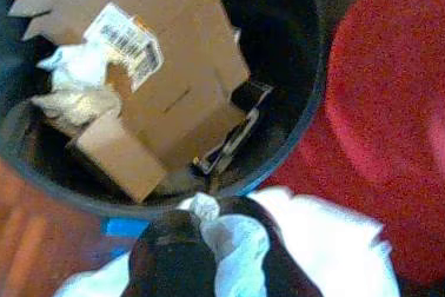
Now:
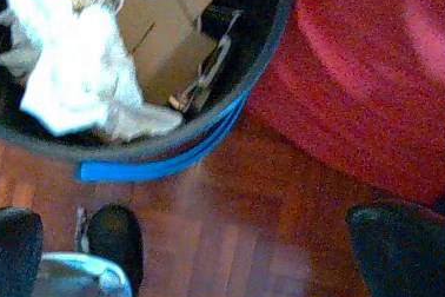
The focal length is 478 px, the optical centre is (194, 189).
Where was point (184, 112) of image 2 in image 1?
[206, 174]
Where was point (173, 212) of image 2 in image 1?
hidden
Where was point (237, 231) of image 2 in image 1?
hidden
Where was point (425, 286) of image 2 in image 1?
on the gripper
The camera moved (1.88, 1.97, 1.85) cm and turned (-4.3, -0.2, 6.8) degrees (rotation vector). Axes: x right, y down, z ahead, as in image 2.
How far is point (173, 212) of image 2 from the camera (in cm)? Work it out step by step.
Same point in image 1: hidden, so can't triangulate
Estimated depth ≈ 62.3 cm
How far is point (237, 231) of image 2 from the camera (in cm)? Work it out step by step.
Same point in image 1: hidden, so can't triangulate
Estimated depth ≈ 62.4 cm
